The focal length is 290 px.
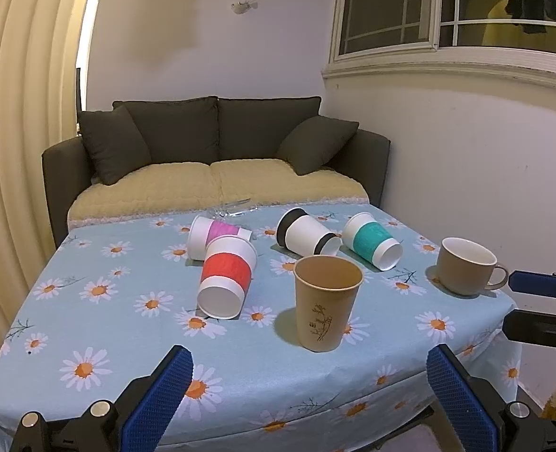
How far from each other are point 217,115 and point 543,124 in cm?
135.3

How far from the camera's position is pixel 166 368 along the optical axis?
0.292 ft

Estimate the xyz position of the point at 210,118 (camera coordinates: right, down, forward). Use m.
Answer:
(-0.341, -0.539, 1.368)

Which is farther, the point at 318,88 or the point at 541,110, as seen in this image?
the point at 318,88

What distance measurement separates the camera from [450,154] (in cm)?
82.2

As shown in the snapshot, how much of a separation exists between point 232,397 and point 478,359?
0.433 meters

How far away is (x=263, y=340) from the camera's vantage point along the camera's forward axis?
305mm

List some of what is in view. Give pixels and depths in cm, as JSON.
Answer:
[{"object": "brown paper cup", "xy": [326, 303], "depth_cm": 25.9}, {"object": "counter", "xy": [129, 329], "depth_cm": 30.3}, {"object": "beige mug", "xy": [464, 265], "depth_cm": 36.6}]

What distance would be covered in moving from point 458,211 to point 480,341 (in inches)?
22.98

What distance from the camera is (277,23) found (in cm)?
138.6

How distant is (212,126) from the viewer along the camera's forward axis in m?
1.385

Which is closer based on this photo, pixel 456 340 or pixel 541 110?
pixel 456 340

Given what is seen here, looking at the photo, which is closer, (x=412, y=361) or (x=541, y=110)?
(x=412, y=361)

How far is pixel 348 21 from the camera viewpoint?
1309 mm

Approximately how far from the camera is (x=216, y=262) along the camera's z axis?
0.344 meters

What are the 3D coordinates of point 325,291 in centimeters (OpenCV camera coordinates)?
(4.2, 5.8, 25.2)

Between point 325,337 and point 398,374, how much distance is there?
4.25 inches

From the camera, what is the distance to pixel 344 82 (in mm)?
1413
